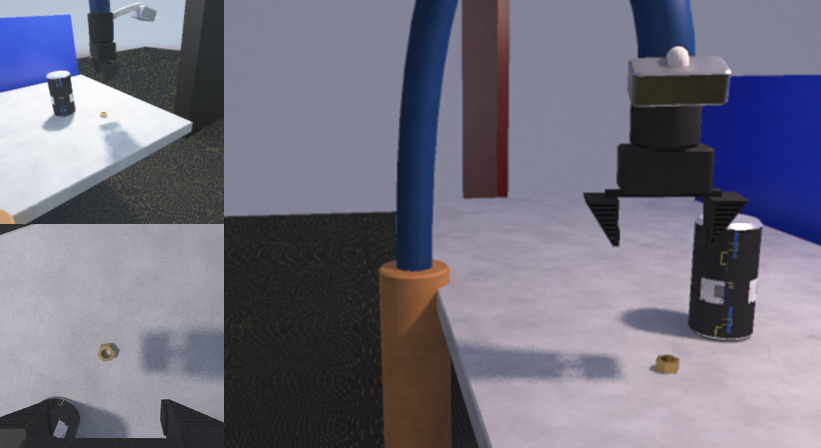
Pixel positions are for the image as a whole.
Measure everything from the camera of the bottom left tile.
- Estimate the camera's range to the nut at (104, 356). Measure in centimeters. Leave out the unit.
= 26.1
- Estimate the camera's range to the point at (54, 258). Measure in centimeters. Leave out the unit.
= 23.3
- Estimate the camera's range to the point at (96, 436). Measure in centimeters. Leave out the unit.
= 31.1
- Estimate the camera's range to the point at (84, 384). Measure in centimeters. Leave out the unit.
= 28.3
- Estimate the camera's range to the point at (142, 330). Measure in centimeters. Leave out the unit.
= 25.3
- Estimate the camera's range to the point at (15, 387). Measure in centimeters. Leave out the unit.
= 29.3
